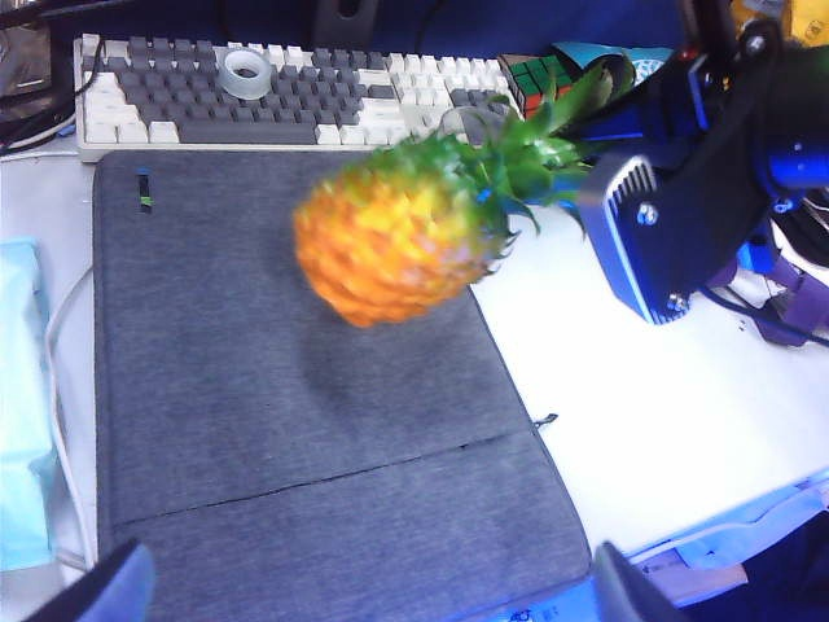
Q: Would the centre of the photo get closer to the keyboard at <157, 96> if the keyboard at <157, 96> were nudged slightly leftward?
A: no
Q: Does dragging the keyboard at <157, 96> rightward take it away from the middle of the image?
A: no
